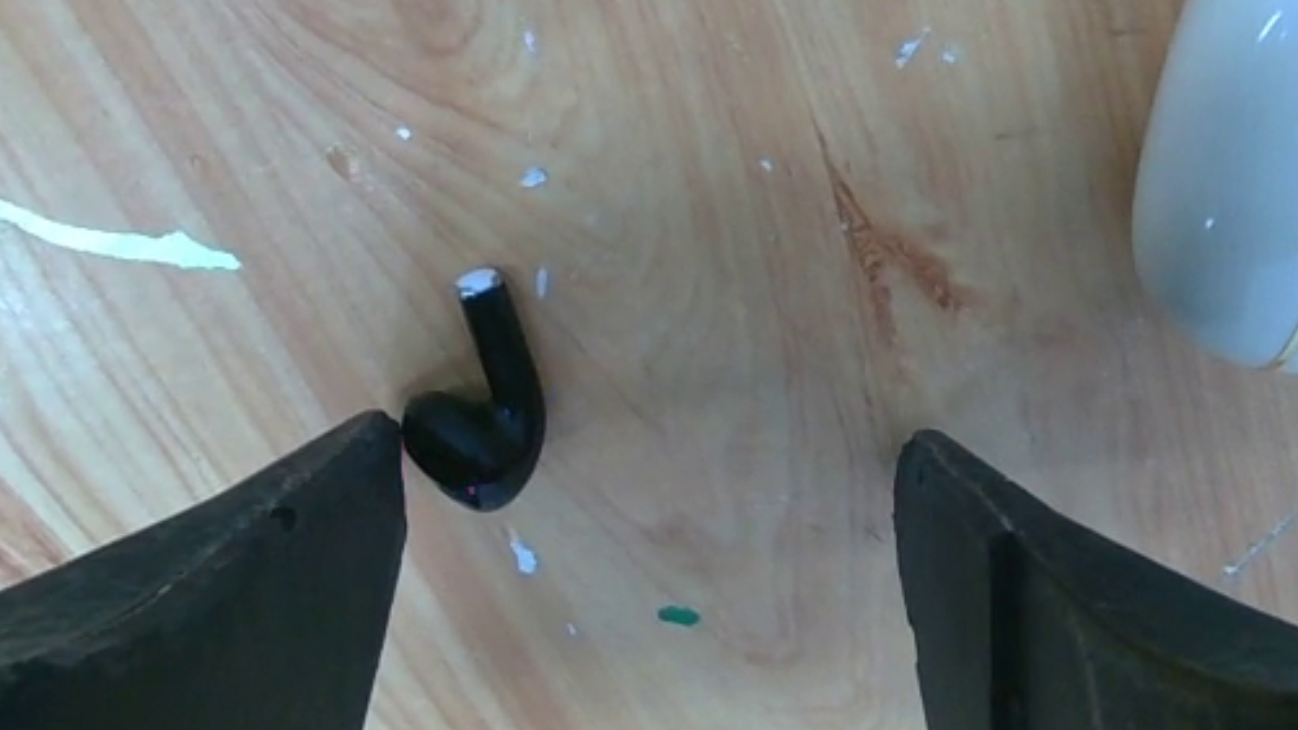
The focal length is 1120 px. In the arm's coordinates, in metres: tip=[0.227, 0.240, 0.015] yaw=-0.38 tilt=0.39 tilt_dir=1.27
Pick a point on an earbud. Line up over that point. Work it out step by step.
Earbud: pixel (470, 436)
Going straight down, the gripper lands at: (647, 432)
Offset right in the picture ≈ -0.024 m
Offset up in the picture ≈ 0.001 m
Picture right, in the arm's axes = (cos(yaw), sin(yaw)) = (cos(-0.38), sin(-0.38)) = (0.929, -0.371)
Picture up, in the arm's axes = (-sin(yaw), cos(yaw)) = (0.371, 0.929)
Move = offset right × picture right + offset up × picture up = -0.024 × (0.929, -0.371) + 0.001 × (0.371, 0.929) = (-0.022, 0.010) m
Target = tip + move = (0.227, 0.240) + (-0.022, 0.010) = (0.205, 0.250) m
Distance to move = √((-0.022)² + 0.010²) = 0.024 m
Lined up before moving (within 0.02 m)? 0.024 ≥ 0.02, so no
